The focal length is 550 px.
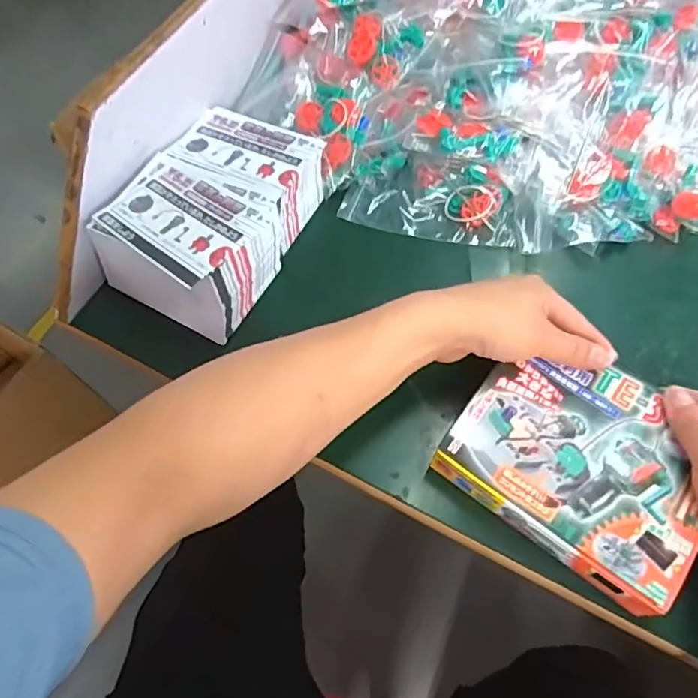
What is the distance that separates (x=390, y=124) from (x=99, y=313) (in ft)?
1.119

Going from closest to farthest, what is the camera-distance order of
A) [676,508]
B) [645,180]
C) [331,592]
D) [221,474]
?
[221,474] < [676,508] < [645,180] < [331,592]

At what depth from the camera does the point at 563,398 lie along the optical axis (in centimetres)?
40.2

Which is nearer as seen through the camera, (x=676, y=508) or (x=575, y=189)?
(x=676, y=508)

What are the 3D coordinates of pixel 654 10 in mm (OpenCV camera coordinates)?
(304, -337, 550)

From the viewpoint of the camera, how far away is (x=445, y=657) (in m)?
1.057

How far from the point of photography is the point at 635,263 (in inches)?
20.08

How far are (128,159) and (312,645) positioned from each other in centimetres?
99.5

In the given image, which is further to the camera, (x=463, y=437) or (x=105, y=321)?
(x=105, y=321)

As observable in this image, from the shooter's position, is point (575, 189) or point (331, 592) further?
point (331, 592)

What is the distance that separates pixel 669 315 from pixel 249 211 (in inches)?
14.42

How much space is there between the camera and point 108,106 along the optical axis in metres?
0.433

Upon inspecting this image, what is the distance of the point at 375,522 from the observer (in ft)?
3.792

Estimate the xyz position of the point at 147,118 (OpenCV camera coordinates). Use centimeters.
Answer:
(-17.3, -19.8, 47.4)

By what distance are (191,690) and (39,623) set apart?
0.407 meters

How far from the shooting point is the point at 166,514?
28.8 centimetres

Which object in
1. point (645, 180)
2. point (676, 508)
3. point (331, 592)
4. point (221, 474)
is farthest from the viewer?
point (331, 592)

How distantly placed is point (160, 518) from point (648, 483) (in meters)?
0.311

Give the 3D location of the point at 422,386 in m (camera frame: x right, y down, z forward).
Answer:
(0.061, 0.031, 0.457)

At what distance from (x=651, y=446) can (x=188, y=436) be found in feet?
1.020

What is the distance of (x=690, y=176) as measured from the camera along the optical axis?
0.513 meters

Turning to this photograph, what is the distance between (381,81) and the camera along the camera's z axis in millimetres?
541

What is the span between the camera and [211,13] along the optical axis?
498 mm
